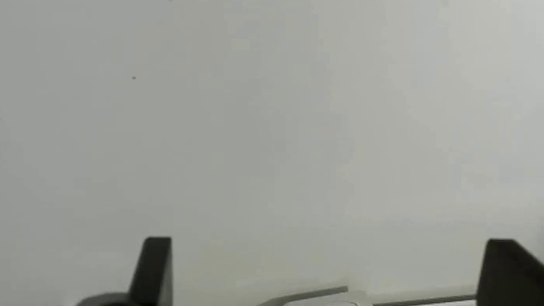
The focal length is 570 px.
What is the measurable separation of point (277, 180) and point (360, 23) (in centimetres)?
17.7

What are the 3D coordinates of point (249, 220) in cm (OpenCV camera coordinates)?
(-2.5, 7.5, 63.1)

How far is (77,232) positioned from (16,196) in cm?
7.5

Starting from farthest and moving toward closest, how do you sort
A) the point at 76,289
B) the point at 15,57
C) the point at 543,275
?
1. the point at 76,289
2. the point at 15,57
3. the point at 543,275

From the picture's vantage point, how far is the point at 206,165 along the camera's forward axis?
23.51 inches

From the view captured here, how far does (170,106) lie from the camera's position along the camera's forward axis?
0.565 m

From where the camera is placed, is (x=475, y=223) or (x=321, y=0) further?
(x=475, y=223)

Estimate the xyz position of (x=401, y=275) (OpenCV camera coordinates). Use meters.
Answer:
(0.153, 0.147, 0.692)

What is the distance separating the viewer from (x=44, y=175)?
0.573 m

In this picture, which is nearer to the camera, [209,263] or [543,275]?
[543,275]

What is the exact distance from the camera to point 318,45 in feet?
1.849

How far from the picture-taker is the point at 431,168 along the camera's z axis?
2.090ft

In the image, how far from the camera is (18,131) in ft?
1.809

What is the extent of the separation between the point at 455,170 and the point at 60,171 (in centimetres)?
42.0

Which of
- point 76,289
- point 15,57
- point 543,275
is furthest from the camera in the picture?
point 76,289

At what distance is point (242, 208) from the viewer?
62.4cm

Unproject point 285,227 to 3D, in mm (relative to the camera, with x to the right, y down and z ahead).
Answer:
(15, 83, 642)

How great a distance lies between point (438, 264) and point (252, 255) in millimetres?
222

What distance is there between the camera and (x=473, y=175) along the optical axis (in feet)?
2.126

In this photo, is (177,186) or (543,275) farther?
(177,186)

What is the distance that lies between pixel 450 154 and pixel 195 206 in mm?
278

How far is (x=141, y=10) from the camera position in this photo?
1.719 feet

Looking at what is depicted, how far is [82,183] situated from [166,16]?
0.194m
